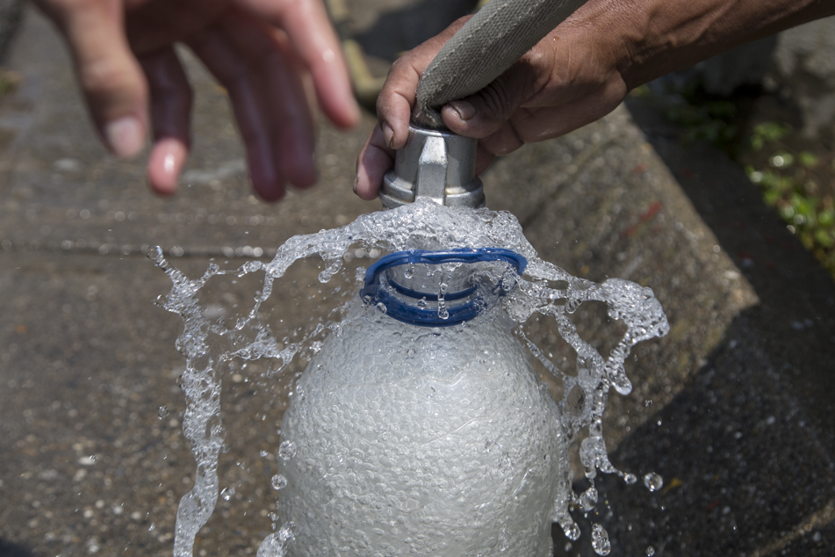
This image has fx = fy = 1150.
Operator: Could you estimate how far the spot at pixel column 291, row 17 is from the camera?
Robot: 16.3 inches
Operator: Which is closer to where the photo was taken from, the spot at pixel column 681, row 380 or the chrome nozzle at column 433, row 170?
Robot: the chrome nozzle at column 433, row 170
Operator: Could you estimate how far the blue plastic handle at column 432, row 258 is from the camera?
Robot: 17.4 inches
Operator: What margin of depth does the spot at pixel column 661, row 391 have over the spot at pixel column 633, row 22?
Robot: 4.8 inches
